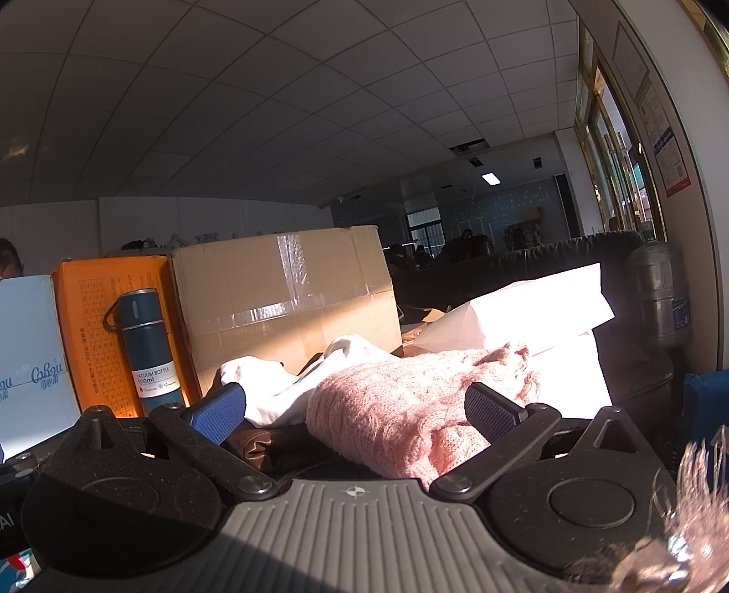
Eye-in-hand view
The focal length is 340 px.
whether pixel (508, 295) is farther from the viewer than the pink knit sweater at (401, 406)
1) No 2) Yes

2)

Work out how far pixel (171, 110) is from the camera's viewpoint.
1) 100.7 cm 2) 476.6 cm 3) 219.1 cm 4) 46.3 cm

3)

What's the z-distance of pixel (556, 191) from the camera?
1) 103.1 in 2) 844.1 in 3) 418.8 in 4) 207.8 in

4)

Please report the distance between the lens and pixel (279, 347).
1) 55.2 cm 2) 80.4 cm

1)

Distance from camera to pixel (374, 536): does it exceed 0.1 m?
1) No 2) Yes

1)

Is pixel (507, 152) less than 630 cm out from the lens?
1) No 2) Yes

2)

